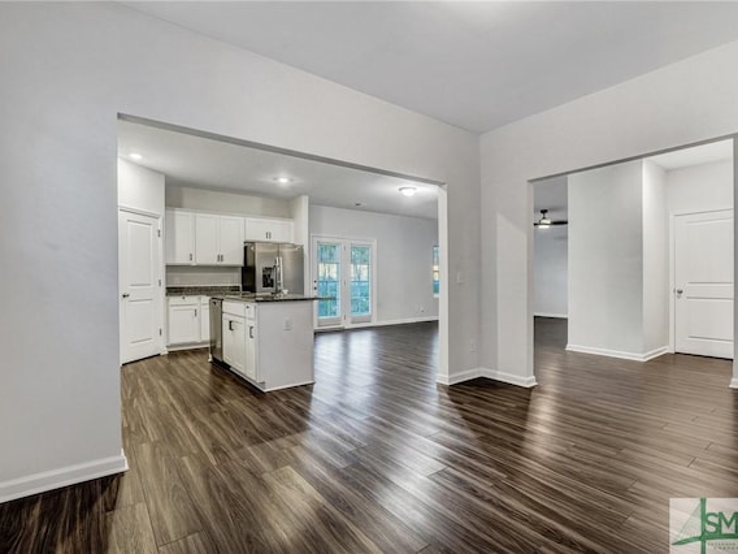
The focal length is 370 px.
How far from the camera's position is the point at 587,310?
543cm

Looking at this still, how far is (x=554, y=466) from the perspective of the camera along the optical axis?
2.17m

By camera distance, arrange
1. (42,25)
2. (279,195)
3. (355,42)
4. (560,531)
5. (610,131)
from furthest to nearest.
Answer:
(279,195)
(610,131)
(355,42)
(42,25)
(560,531)

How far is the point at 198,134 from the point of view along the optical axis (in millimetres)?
2604

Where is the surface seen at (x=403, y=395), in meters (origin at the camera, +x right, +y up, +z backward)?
(0.35, -1.17, -3.58)

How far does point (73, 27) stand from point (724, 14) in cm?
394

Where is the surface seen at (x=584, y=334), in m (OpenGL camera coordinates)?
(3.31, -0.89, -5.48)

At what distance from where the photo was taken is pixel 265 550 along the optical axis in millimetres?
1579

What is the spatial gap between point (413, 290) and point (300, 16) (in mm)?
7880

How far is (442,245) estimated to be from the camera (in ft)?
13.2

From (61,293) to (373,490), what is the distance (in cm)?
205

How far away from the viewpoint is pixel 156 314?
582cm

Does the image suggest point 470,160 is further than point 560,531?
Yes

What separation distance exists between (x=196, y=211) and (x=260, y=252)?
4.14 feet

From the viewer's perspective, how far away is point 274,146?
2832 millimetres

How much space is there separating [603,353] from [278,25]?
222 inches

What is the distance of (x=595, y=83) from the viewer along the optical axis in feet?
10.1

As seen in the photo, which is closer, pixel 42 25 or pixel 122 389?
pixel 42 25

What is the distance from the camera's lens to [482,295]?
13.8 feet

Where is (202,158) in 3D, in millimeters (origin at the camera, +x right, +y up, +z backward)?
(-2209, 1583, -5008)

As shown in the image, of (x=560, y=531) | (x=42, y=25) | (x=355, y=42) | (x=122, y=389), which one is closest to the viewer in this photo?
(x=560, y=531)

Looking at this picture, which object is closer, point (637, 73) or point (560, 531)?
point (560, 531)

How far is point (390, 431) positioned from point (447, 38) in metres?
2.86
